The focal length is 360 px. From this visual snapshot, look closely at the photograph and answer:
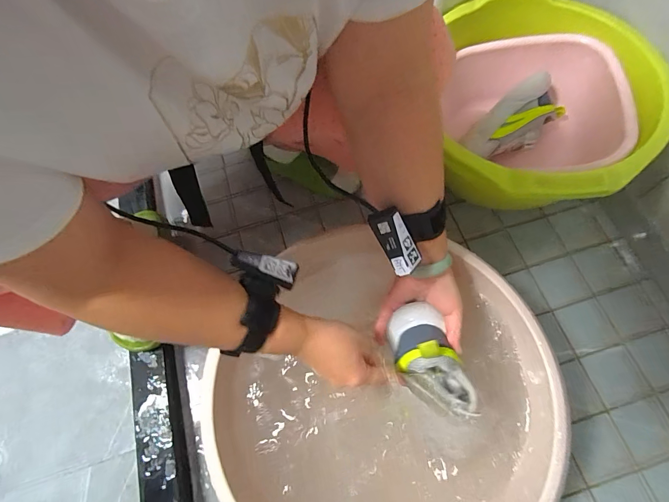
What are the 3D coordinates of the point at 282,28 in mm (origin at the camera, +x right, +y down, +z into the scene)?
(-36, -152, 244)

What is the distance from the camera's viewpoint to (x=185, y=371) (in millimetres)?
602

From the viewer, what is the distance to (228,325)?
12.90 inches

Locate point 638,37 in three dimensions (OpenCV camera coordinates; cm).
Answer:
(48.5, -34.2, 56.9)

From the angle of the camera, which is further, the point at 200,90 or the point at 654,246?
the point at 654,246

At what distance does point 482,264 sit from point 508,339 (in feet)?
0.342

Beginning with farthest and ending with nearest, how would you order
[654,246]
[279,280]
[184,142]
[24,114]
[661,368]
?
[654,246] > [661,368] > [279,280] > [184,142] > [24,114]

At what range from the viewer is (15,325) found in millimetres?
400

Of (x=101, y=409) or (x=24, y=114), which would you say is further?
(x=101, y=409)

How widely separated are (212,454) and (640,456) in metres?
0.589

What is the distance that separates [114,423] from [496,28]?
101.8cm

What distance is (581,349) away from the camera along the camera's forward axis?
1.886 ft

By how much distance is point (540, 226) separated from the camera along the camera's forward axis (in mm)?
654

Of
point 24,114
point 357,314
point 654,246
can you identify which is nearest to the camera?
point 24,114

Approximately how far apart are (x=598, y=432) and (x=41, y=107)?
72.3 cm

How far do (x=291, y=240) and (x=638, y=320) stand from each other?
59.8cm

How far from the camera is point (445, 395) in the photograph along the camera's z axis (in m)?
0.427

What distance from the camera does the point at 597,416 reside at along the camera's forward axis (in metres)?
0.535

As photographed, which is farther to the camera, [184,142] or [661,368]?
[661,368]

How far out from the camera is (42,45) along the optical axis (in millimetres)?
160

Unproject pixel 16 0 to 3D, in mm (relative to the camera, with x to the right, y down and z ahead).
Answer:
(-130, -103, 146)

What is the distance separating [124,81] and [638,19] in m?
0.774

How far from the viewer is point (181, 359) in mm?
605
